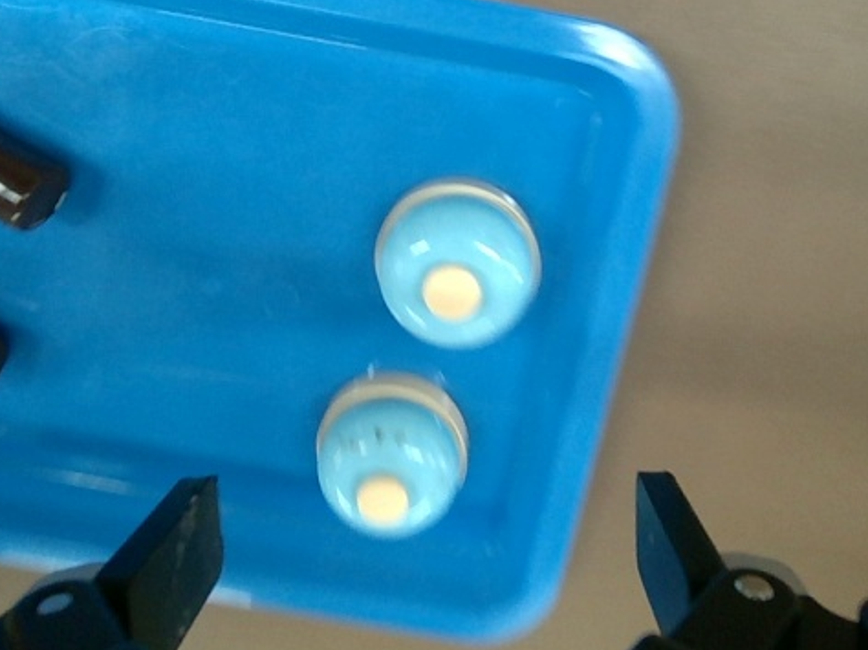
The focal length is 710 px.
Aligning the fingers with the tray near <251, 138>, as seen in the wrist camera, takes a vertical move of 8 centimeters up.
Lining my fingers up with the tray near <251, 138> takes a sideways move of 8 centimeters to the left.
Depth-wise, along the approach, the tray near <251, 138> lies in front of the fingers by 13 centimeters.
